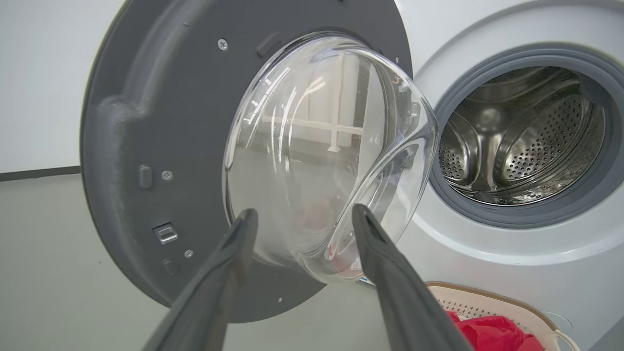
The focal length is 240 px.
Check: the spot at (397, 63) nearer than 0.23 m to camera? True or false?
false
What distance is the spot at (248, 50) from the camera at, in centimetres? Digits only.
17.5
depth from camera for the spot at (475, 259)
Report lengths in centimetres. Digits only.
47.7
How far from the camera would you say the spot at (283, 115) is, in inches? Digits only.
7.6
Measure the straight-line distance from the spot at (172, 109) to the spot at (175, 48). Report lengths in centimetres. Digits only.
3.7
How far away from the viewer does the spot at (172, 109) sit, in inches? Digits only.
6.0
